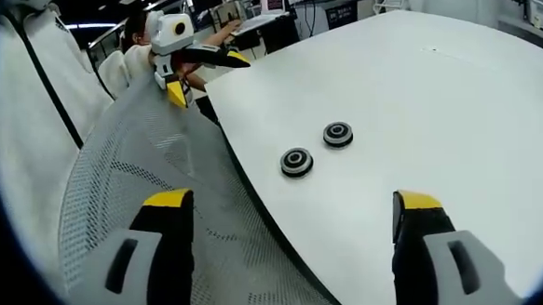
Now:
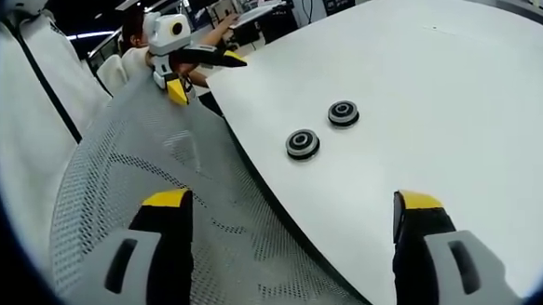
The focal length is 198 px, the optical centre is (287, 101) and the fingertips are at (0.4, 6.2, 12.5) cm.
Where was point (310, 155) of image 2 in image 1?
[303, 173]
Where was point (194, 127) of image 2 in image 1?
[189, 131]
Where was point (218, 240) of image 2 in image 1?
[210, 246]
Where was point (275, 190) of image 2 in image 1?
[267, 205]
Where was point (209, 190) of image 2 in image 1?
[202, 196]
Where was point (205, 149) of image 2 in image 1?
[200, 155]
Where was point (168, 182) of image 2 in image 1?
[164, 190]
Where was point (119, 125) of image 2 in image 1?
[121, 130]
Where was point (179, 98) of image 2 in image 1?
[178, 100]
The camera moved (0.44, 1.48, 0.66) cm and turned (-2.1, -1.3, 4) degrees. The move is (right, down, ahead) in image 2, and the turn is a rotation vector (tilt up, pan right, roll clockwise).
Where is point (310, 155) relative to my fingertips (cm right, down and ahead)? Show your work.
Match in image 1: (303, 173)
Lens distortion: small
Without the rotation = (303, 173) rotated by (2.1, 1.3, -4) degrees = (312, 164)
Disparity in y = 164 - 155 = 9 px, too small to triangulate
Estimated depth ≈ 23.7 cm
Right of the camera = (x - centre x) * depth / focal length = (310 - 287) * 23.7 / 198 = 2.8 cm
Down from the camera = (y - centre y) * depth / focal length = (155 - 101) * 23.7 / 198 = 6.5 cm
Offset = (right, down, depth) - fingertips = (2.8, 6.5, 23.7) - (0.4, 6.2, 12.5) = (2.4, 0.3, 11.2) cm
Is that point where the fingertips would close? no
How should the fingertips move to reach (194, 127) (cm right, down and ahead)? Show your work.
Match in image 1: (189, 131)
Lens distortion: small
Without the rotation = (189, 131) rotated by (2.1, 1.3, -4) degrees = (197, 130)
Disparity in x = 197 - 194 = 3 px, too small to triangulate
Estimated depth ≈ 29.7 cm
Right of the camera ≈ -15.3 cm
Down from the camera ≈ 4.3 cm
Offset = (right, down, depth) - fingertips = (-15.3, 4.3, 29.7) - (0.4, 6.2, 12.5) = (-15.7, -1.9, 17.2) cm
Is that point where the fingertips would close? no
